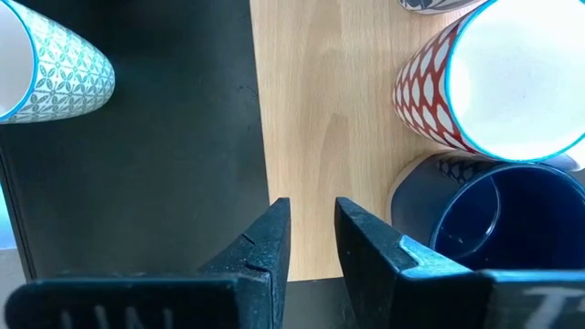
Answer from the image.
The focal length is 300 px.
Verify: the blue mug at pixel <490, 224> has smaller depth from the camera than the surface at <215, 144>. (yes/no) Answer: yes
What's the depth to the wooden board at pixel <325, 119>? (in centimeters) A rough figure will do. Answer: 25 cm
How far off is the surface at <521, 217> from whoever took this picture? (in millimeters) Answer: 225 mm
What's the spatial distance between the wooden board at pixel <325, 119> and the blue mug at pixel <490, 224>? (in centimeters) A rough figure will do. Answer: 16 cm
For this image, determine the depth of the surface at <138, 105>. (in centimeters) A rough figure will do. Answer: 30 cm
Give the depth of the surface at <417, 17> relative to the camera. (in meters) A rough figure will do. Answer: 0.24 m
